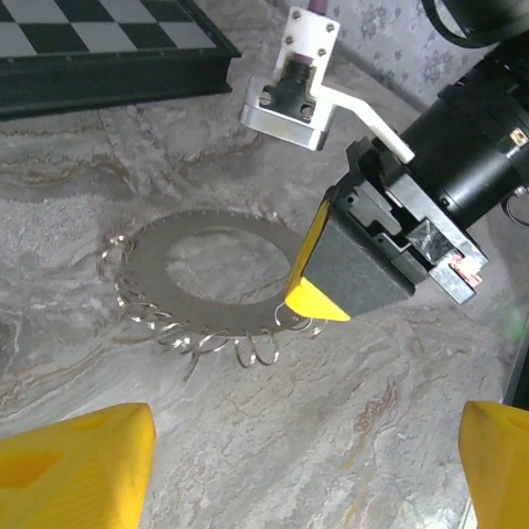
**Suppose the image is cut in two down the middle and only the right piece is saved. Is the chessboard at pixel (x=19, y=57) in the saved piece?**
no

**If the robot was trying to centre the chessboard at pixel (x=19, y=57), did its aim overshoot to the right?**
yes

